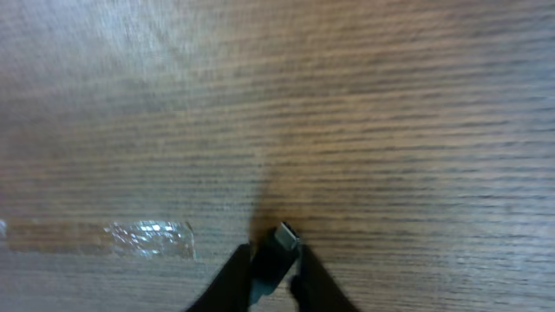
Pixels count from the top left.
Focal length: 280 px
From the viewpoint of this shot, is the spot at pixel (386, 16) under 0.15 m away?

Yes.

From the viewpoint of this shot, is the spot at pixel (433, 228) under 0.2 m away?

Yes.

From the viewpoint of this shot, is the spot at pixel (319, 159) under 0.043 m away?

No.

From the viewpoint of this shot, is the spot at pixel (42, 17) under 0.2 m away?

Yes.

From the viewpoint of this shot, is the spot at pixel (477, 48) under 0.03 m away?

No.

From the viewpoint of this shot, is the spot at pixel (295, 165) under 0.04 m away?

No.

